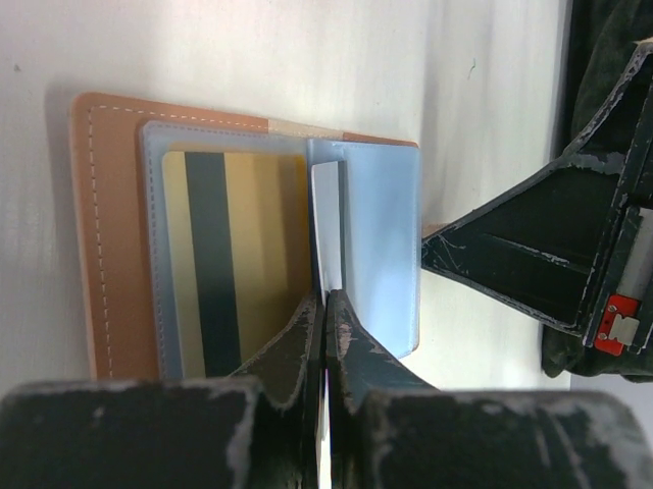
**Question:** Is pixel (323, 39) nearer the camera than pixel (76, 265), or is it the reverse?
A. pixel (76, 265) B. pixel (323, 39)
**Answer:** A

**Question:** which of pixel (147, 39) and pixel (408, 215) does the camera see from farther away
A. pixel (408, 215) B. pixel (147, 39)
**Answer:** A

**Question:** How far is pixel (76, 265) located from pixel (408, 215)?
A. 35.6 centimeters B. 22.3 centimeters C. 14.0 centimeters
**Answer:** C

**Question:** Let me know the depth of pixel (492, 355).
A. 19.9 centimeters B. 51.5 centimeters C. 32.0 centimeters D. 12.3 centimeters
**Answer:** C

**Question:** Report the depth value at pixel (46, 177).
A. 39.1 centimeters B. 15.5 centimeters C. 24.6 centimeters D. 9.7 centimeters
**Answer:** D

